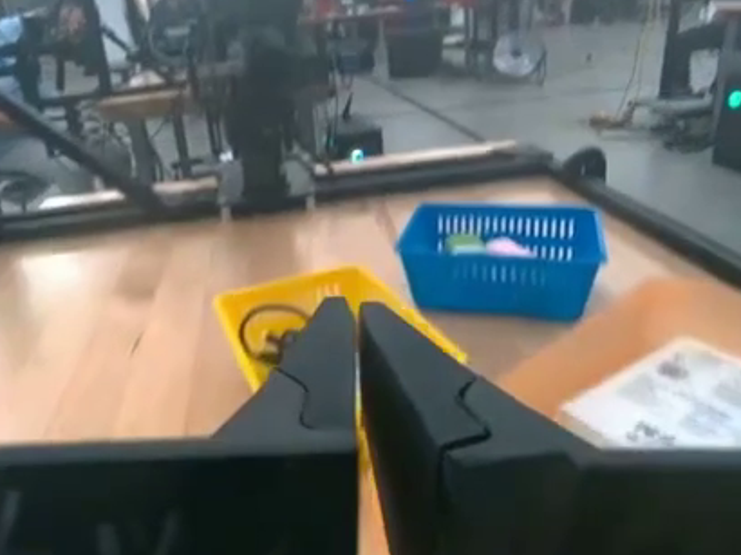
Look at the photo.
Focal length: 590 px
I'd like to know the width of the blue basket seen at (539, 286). approximately 14.1 centimeters
